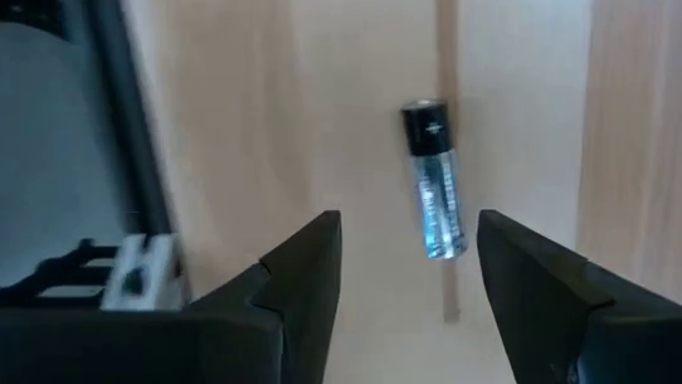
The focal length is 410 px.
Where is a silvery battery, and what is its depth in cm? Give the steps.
Location: (427, 124)
Opposite edges: (416, 182), (456, 175)
Span in the image = √((456 - 416)² + (182 - 175)²) = 41 px
Real span ≈ 1.2 cm
Distance from the camera = focal length · real span / span in the image = 410 · 1.2 / 41 = 12.0 cm
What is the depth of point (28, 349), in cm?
3.6
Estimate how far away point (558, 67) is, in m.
0.119
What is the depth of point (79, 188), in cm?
15.2
